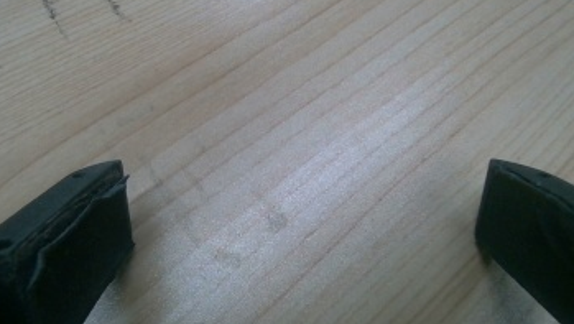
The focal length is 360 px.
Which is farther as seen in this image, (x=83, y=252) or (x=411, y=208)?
(x=411, y=208)

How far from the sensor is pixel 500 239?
0.080m

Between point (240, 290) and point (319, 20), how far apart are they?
0.097 meters

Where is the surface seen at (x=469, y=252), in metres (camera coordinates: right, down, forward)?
(0.049, 0.024, 0.100)

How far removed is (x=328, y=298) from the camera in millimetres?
93

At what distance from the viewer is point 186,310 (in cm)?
8.9

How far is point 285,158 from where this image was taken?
10.8cm

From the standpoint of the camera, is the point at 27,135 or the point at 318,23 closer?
the point at 27,135

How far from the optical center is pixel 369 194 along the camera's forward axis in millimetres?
105

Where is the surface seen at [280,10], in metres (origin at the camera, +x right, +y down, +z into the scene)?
(-0.003, -0.057, 0.133)

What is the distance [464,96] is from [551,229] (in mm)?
65

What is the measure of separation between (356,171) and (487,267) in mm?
42

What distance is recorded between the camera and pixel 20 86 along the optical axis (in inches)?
4.48

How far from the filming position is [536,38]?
134mm

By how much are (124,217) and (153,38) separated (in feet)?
0.240

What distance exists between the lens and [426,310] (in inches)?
3.66

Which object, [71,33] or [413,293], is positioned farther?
[71,33]

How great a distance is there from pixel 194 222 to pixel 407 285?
5.9 centimetres

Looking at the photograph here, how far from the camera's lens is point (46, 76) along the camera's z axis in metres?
0.116

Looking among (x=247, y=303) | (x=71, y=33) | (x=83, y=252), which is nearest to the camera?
(x=83, y=252)

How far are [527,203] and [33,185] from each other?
12.4 cm

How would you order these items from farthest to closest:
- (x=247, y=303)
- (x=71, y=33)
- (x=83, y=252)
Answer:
1. (x=71, y=33)
2. (x=247, y=303)
3. (x=83, y=252)

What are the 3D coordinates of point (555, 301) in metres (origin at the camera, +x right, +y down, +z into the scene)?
(0.048, 0.025, 0.068)
